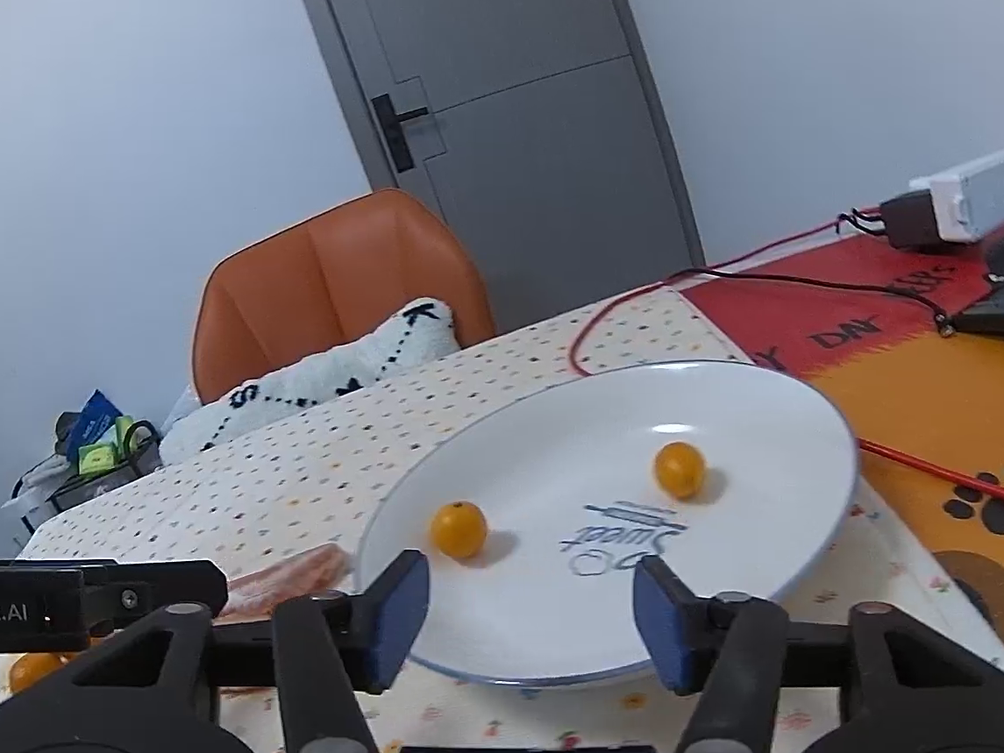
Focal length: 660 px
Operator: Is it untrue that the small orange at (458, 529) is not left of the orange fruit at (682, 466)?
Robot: yes
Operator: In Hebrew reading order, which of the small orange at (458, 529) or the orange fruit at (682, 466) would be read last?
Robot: the small orange
